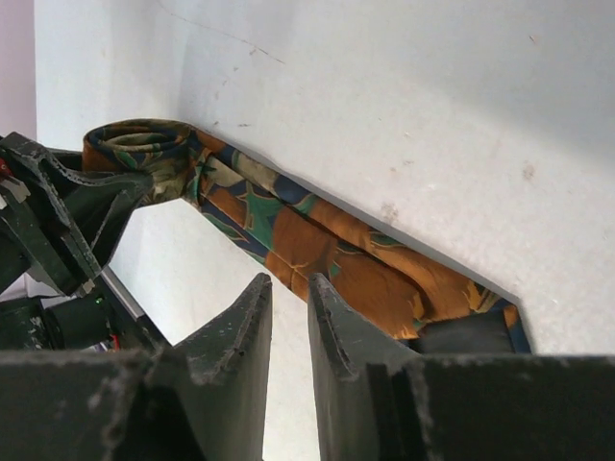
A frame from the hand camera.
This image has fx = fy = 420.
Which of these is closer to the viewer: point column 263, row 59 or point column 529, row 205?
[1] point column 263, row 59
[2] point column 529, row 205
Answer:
2
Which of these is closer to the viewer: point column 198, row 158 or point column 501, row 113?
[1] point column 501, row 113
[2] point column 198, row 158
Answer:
1
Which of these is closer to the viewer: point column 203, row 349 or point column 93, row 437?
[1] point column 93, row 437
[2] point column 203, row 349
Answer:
1
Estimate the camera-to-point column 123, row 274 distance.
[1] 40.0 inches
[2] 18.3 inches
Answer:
2
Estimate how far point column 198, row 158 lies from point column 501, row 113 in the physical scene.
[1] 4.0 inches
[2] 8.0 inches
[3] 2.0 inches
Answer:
2
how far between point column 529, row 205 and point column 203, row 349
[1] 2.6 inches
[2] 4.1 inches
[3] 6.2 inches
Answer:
3
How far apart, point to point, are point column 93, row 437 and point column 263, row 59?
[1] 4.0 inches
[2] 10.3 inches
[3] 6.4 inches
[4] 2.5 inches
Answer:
2
